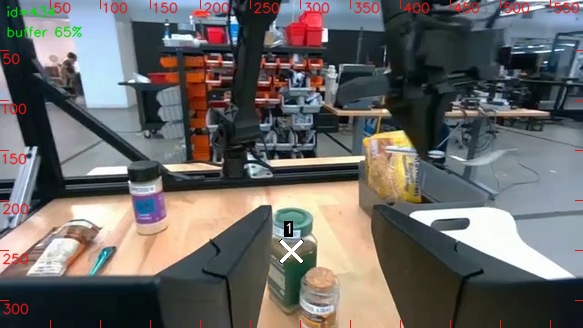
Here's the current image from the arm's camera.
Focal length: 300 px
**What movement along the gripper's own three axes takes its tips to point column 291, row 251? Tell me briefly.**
Roughly 12 millimetres left, 131 millimetres down and 155 millimetres forward.

